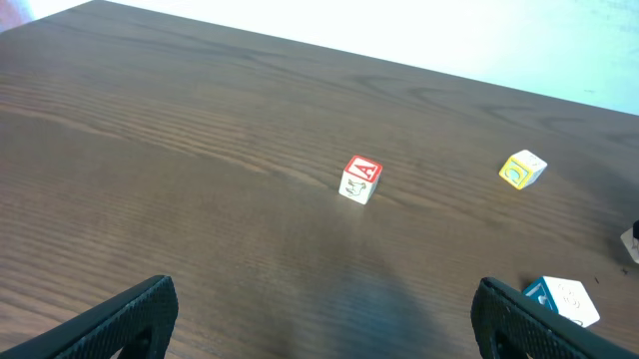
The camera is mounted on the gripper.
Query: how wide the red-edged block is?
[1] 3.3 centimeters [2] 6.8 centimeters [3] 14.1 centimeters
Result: [1]
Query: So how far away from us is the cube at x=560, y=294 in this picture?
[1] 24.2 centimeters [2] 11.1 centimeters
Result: [1]
